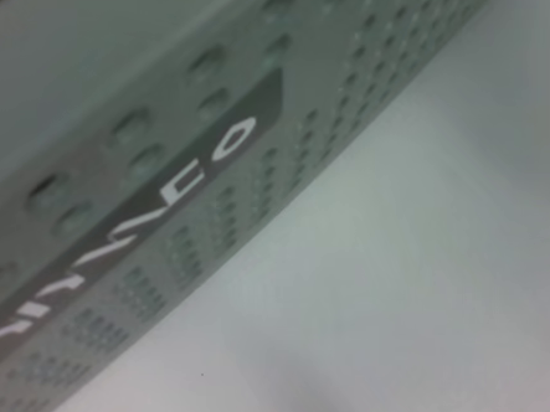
Pixel 391,333 is at a depth of 201 millimetres.
Pixel 51,236 lies at roughly 83 millimetres from the camera.
In terms of distance to the camera, between pixel 206,191 and pixel 446,325 the larger belongs to pixel 446,325.
